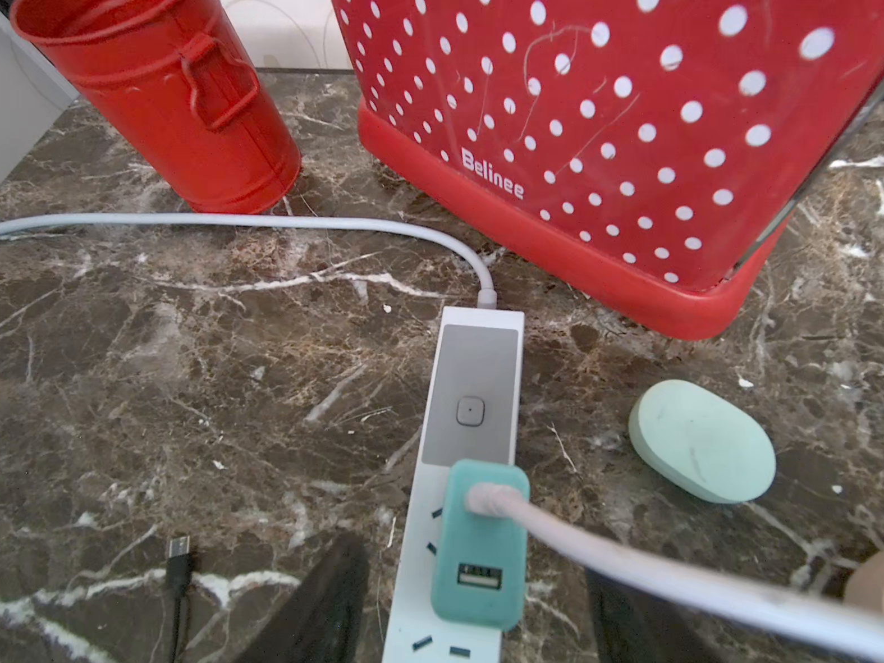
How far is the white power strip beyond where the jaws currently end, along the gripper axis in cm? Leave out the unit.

1.4

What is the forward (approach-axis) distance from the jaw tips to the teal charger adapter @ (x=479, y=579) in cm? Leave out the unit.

0.5

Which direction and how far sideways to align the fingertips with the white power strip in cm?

left 1.7

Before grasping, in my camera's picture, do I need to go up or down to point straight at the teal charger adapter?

down

